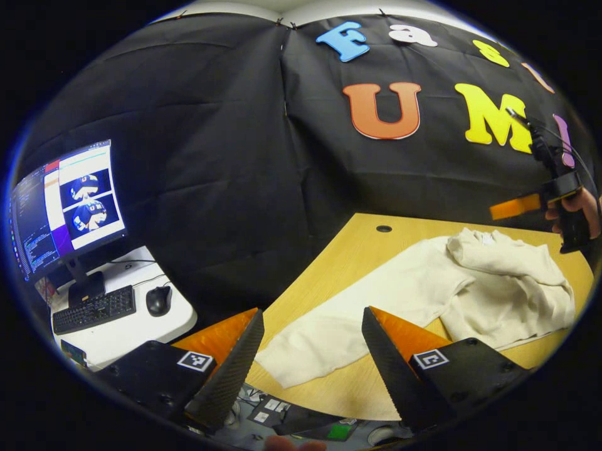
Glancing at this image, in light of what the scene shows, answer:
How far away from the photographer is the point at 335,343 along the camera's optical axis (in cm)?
24.1

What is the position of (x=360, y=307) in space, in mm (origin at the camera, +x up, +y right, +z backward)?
(-160, 99, -304)

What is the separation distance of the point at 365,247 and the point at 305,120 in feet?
2.089

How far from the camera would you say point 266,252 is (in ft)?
2.786

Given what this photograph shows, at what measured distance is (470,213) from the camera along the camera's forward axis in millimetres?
551

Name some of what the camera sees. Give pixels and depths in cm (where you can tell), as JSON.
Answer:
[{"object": "cream garment", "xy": [467, 282], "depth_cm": 26.1}, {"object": "monitor", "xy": [66, 210]}, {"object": "small white desk", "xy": [122, 325]}, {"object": "wooden bench", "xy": [353, 243], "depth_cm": 54.2}, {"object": "keyboard", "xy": [94, 308]}, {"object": "mouse", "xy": [157, 300], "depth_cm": 30.5}]

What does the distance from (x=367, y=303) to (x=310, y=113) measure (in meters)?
0.812

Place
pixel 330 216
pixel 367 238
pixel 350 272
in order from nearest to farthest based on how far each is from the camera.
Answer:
pixel 350 272 < pixel 367 238 < pixel 330 216

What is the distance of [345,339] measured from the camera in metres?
0.247

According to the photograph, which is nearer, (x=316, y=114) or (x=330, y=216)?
(x=316, y=114)

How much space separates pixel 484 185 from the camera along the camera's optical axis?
48.5cm

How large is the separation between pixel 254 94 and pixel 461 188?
0.915 meters

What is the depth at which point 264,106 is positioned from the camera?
0.692 metres

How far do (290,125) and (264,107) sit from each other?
0.485 ft

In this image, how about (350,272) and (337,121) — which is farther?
(337,121)

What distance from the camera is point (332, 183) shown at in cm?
82.7

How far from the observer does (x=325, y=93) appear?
665 millimetres

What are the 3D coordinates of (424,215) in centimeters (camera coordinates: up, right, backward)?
(4.5, 47.2, -66.2)
